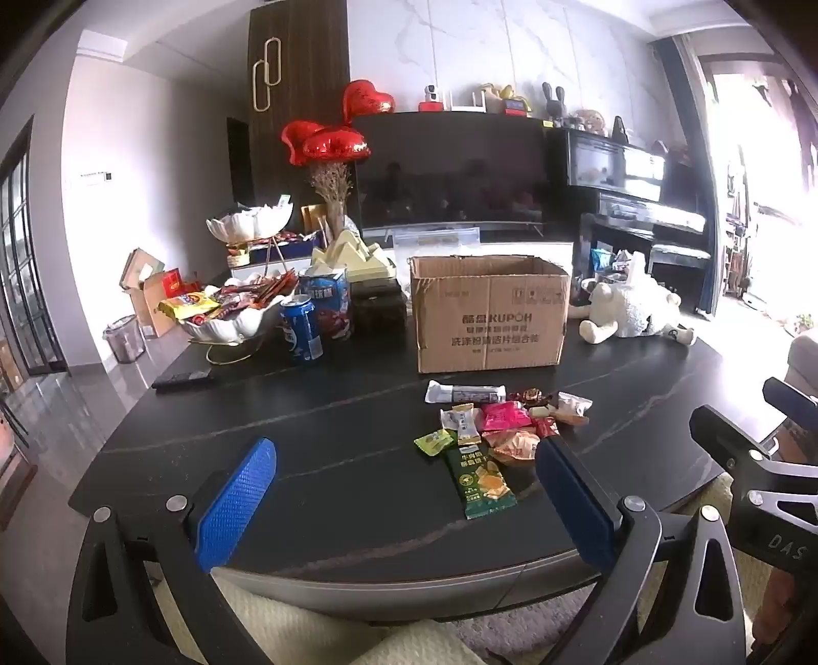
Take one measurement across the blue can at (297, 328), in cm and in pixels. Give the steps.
Real span ≈ 5.9 cm
Edge pixels: (283, 331), (317, 325)
Span in the image = √((317 - 283)² + (331 - 325)²) = 35 px
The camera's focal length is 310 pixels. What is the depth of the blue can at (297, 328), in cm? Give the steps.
Distance from the camera = focal length × real span / span in the image = 310 × 5.9 / 35 = 52.3 cm
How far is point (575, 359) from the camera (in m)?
0.489
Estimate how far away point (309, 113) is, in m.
1.436
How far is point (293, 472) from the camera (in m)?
0.324
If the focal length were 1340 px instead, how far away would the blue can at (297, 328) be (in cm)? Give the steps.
Distance from the camera = focal length × real span / span in the image = 1340 × 5.9 / 35 = 225.9 cm
